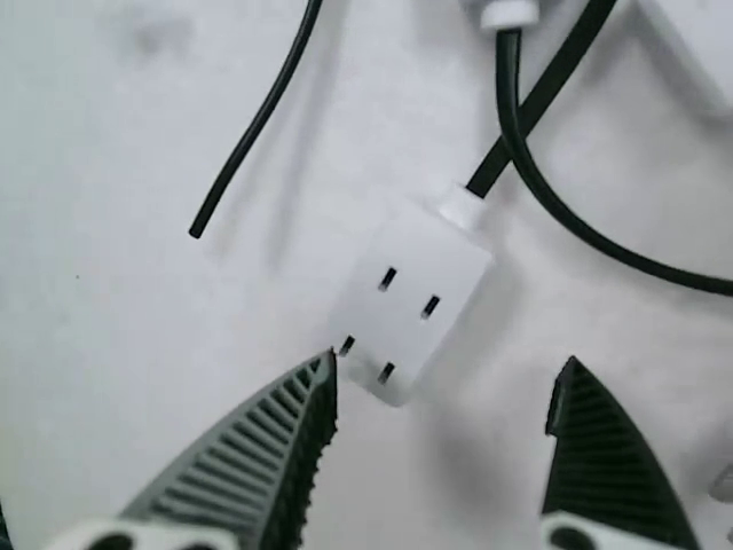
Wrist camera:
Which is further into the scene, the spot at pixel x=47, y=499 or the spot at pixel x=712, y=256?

the spot at pixel x=47, y=499

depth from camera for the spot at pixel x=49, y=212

approximately 17.3 cm

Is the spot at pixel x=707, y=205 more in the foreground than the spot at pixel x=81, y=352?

yes

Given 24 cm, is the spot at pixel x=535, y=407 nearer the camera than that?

yes

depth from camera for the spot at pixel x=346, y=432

approximately 16.2 cm

